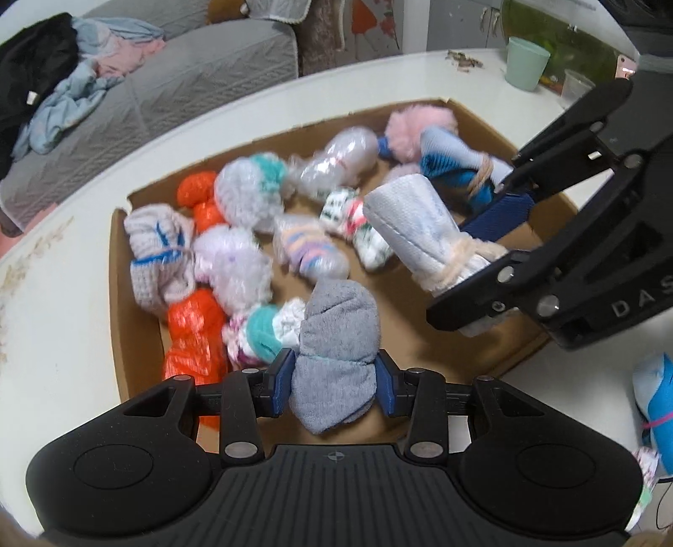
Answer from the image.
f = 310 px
Q1. For this image, is the camera closer to the spot at (176,271) or not, when compared with the green cup seen at (525,63)? Yes or no?
A1. yes

Q2. Does the gap between the lens and the shallow cardboard box seen at (115,269) exceed 30cm? Yes or no?
A2. no

Q3. Need depth of the spot at (562,334) from the camera. A rough figure will do.
A3. 8cm

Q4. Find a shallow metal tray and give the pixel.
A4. no shallow metal tray in view

